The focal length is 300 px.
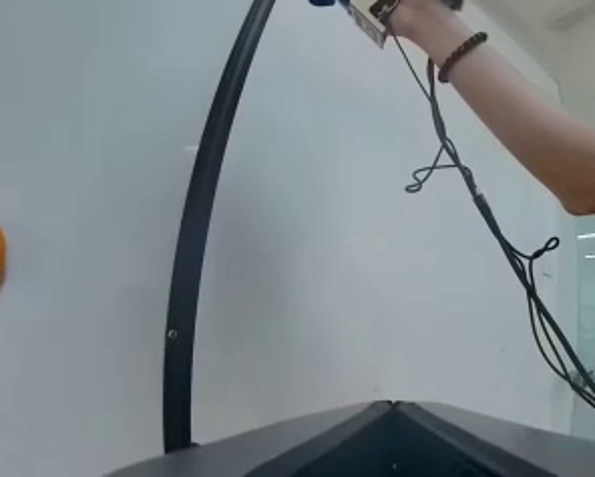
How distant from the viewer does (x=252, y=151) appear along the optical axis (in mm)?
631

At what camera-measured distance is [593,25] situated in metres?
1.34

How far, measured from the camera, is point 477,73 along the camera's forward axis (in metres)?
0.27

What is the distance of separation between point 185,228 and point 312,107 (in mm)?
569

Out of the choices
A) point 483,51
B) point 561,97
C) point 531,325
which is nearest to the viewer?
point 483,51

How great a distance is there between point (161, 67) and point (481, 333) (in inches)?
40.57

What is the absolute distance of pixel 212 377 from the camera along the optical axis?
0.53 meters

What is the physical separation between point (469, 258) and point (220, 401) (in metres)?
0.72

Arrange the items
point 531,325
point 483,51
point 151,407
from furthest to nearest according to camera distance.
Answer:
point 531,325
point 151,407
point 483,51

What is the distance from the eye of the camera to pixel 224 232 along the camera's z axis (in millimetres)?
590

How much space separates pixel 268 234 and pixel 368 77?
0.50 m

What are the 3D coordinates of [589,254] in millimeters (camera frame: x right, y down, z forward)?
(1424, 70, 1038)

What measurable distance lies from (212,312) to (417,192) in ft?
1.83

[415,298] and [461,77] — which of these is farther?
[415,298]

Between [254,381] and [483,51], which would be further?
[254,381]

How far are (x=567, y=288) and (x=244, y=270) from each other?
4.215ft

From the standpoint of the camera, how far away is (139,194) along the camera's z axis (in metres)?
0.55

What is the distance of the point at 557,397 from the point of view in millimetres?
825

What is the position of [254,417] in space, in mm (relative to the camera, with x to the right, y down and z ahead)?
(-97, 330, 539)

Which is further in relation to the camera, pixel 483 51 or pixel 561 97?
pixel 561 97

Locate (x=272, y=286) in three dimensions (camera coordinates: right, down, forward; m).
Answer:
(-0.050, 0.092, 0.601)

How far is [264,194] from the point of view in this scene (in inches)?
24.65

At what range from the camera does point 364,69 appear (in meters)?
0.75
